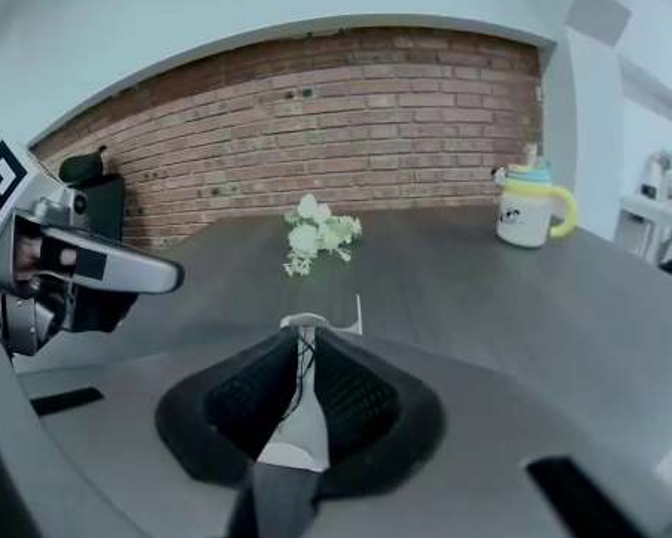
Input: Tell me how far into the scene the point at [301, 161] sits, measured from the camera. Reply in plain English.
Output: I'd estimate 79.9 centimetres.
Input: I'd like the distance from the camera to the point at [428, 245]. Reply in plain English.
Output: Maybe 48.4 centimetres.
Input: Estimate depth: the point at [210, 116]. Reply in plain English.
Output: About 69.7 centimetres.
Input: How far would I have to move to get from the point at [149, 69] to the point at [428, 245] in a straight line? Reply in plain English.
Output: They're about 119.6 centimetres apart.
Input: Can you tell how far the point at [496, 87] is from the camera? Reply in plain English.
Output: Approximately 63.4 centimetres.
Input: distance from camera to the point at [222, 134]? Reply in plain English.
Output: I'd estimate 73.7 centimetres.
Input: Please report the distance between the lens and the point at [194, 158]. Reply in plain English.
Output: That's 78.1 centimetres.
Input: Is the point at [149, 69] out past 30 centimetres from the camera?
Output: Yep
